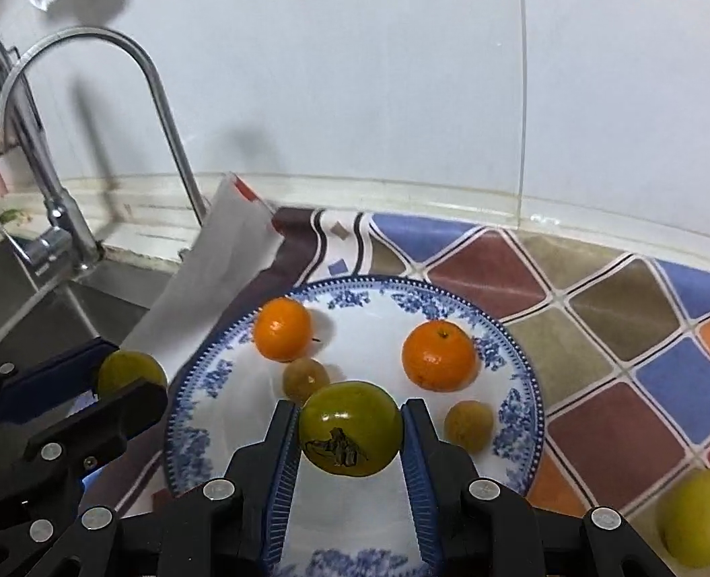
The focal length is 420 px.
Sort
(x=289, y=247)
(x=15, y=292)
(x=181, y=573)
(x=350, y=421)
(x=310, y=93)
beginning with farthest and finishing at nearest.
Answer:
(x=15, y=292) > (x=289, y=247) > (x=310, y=93) > (x=350, y=421) > (x=181, y=573)

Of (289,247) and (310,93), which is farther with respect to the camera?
(289,247)

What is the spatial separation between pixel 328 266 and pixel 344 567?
0.775ft

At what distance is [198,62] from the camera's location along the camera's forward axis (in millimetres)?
317

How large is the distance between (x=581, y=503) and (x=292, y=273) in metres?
0.272

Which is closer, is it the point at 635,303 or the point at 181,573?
the point at 181,573

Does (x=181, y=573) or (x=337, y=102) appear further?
(x=337, y=102)

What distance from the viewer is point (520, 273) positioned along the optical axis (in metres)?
0.281

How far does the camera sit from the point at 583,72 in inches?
8.06

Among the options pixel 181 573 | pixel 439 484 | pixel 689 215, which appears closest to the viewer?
pixel 181 573

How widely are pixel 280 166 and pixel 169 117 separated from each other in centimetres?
12.8

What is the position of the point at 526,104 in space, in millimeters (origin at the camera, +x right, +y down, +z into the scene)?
(113, -121, 238)

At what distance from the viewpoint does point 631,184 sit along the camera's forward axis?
23.5 cm

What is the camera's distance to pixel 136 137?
41.5 centimetres

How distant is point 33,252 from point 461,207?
1.534 feet

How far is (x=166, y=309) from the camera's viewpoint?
10.85 inches

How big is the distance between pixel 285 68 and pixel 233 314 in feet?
0.650

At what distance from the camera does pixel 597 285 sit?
0.839ft

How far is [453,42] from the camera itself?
0.231 meters

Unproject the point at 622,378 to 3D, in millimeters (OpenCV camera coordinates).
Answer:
(169, 55, 219)

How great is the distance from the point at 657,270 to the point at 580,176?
0.085 meters

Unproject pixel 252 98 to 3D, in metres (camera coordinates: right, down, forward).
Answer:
(-0.088, -0.163, 0.323)

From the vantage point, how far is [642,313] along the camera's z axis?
24.2cm
